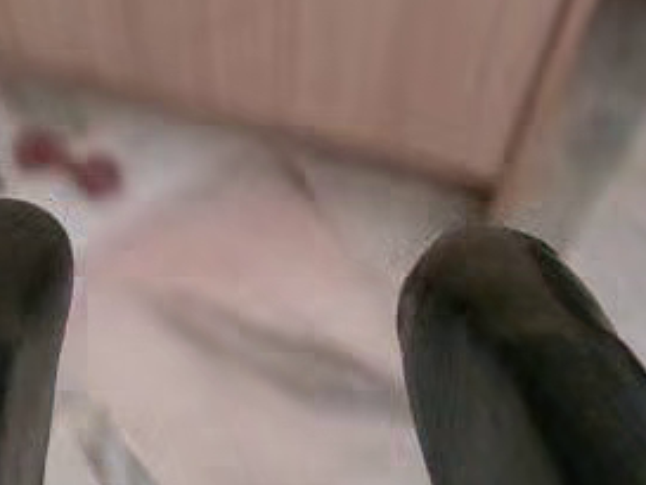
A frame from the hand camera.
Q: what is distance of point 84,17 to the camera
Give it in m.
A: About 0.827 m.
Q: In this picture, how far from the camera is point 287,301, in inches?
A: About 34.4 in.
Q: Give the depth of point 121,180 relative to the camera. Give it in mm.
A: About 928 mm.
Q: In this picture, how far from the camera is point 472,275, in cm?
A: About 9.1 cm.
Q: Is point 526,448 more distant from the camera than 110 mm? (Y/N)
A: N.
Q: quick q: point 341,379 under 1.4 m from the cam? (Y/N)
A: Y.
